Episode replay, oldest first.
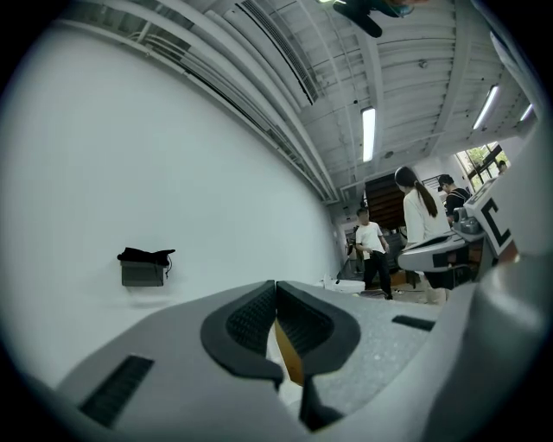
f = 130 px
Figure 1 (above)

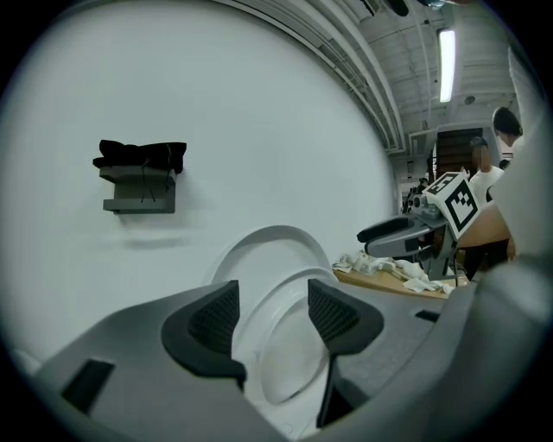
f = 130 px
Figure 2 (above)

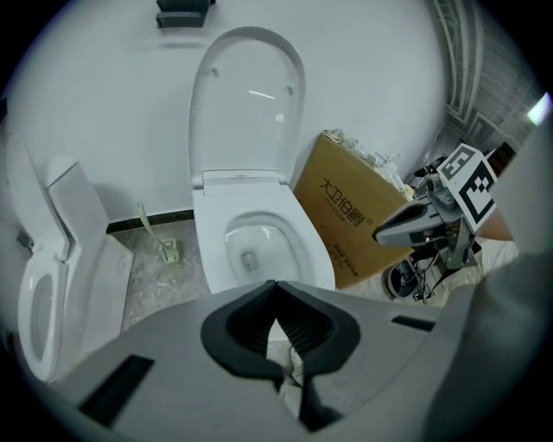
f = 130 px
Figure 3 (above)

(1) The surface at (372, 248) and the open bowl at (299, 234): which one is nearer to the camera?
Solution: the open bowl at (299, 234)
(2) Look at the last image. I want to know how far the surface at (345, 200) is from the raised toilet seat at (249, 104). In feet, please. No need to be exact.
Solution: 2 feet
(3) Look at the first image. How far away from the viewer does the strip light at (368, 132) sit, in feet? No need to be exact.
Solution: 5 feet
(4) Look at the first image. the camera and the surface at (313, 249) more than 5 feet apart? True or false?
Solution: true
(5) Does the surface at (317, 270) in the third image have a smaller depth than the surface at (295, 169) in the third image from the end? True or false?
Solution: true
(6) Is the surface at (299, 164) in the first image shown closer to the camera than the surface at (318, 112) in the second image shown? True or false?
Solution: false
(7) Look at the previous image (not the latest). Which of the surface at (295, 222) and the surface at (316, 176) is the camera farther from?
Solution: the surface at (316, 176)
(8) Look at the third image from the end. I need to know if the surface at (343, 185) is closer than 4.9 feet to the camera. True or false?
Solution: false
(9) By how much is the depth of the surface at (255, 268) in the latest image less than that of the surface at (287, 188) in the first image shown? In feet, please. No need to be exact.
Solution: 4 feet
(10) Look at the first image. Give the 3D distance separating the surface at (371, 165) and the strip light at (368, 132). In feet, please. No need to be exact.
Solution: 5 feet
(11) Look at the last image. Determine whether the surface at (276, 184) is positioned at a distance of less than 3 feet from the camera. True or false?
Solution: true
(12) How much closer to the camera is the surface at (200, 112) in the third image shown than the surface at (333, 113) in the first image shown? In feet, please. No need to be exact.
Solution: 4 feet
